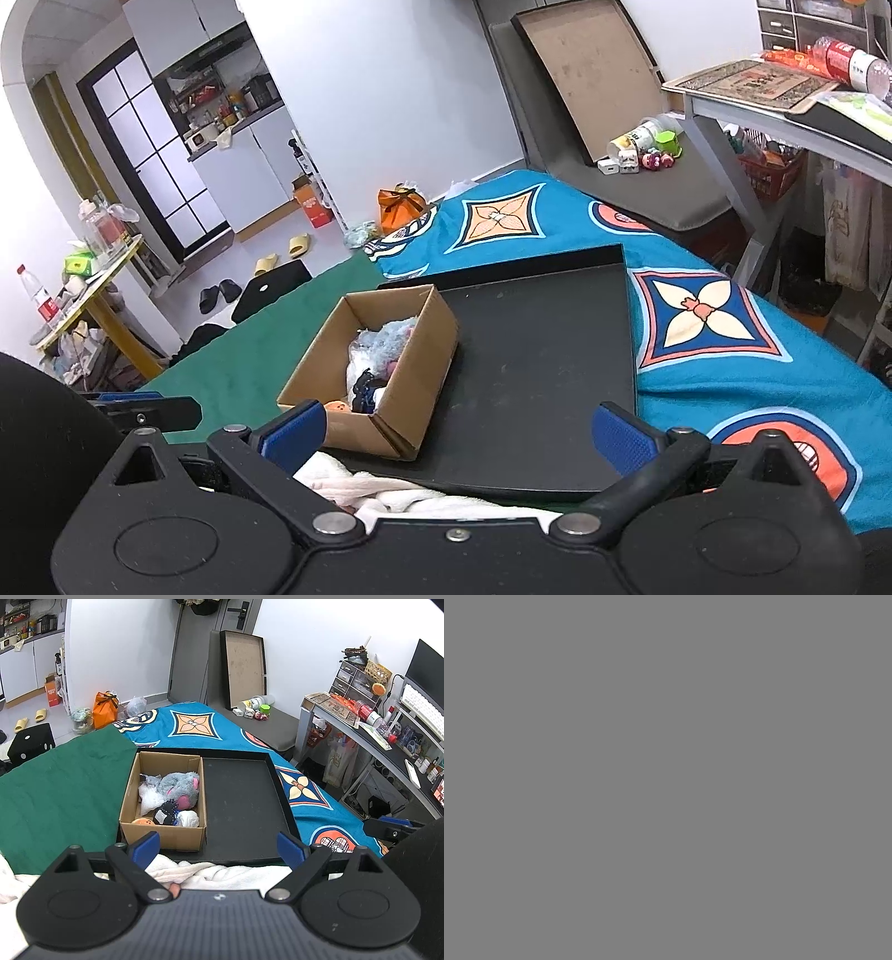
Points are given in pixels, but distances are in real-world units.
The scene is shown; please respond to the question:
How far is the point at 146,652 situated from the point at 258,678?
929 mm

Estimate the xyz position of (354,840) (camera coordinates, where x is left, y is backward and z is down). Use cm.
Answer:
(-38.8, -47.9, 16.0)

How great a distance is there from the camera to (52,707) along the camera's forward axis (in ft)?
4.414

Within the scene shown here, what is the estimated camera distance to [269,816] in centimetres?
48.4

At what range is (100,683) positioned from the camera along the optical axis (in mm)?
1217

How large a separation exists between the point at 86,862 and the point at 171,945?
0.057 metres

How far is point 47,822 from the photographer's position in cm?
34.5

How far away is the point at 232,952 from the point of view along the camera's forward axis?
0.037 meters

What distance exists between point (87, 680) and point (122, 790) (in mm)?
1256

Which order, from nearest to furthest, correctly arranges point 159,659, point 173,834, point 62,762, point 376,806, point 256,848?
point 173,834 < point 256,848 < point 62,762 < point 376,806 < point 159,659

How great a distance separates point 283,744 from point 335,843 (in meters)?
0.449

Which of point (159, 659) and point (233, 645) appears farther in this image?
point (159, 659)

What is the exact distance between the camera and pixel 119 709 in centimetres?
129.5

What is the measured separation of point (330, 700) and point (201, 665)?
103.2 centimetres

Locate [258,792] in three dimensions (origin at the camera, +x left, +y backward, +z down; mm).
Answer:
(-105, -532, 22)

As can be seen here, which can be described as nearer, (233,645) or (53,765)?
(53,765)

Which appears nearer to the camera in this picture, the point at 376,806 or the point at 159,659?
the point at 376,806

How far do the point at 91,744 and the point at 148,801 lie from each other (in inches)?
13.10

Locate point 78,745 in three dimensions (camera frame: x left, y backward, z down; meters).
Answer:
(0.434, -0.527, -0.118)

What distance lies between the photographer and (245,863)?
0.377m

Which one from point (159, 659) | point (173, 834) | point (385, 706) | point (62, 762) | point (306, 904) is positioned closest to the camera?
point (306, 904)

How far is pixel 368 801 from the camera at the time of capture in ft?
2.725

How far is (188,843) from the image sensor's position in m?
0.343
